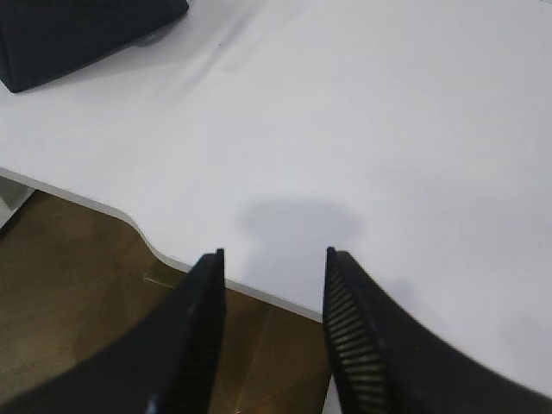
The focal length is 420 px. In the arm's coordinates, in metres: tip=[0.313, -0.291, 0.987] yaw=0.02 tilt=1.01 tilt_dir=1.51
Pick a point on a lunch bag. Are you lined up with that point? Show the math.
Lunch bag: at (78, 30)
Going straight down, the gripper lands at: (230, 389)
Error right in the image ≈ -0.168 m
Error up in the image ≈ 0.328 m
Image right, in the arm's axes = (cos(yaw), sin(yaw)) = (cos(0.02), sin(0.02)) = (1.000, 0.020)
Image up, in the arm's axes = (-sin(yaw), cos(yaw)) = (-0.020, 1.000)
Move = error right × image right + error up × image up = -0.168 × (1.000, 0.020) + 0.328 × (-0.020, 1.000) = (-0.175, 0.325) m
Goal = tip + move = (0.313, -0.291) + (-0.175, 0.325) = (0.138, 0.034) m
Distance to move = √((-0.175)² + 0.325²) = 0.369 m
Lined up (within 0.02 m)? 0.369 ≥ 0.02, so no
